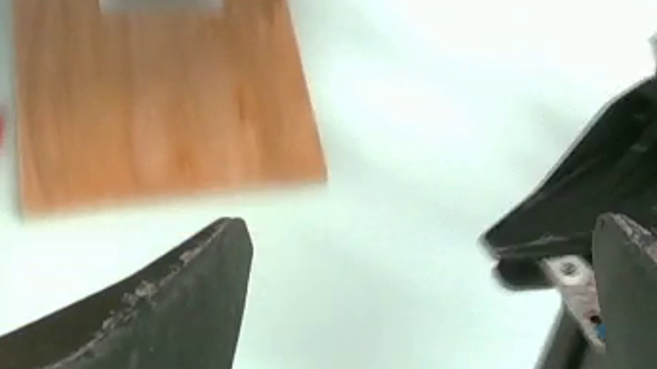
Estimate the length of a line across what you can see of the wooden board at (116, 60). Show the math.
True span ≈ 21.7 cm
Endpoints: (15, 64), (298, 54)
Span in the image = √((298 − 15)² + (64 − 54)²) = 283 px
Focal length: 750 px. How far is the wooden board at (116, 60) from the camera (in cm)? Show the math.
Distance from the camera = focal length × true span / span in the image = 750 × 21.7 / 283 = 57.5 cm
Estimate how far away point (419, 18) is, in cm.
71.9
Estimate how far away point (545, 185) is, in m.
0.262
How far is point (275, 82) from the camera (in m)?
0.623
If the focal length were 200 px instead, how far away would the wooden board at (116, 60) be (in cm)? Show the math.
Distance from the camera = focal length × true span / span in the image = 200 × 21.7 / 283 = 15.3 cm
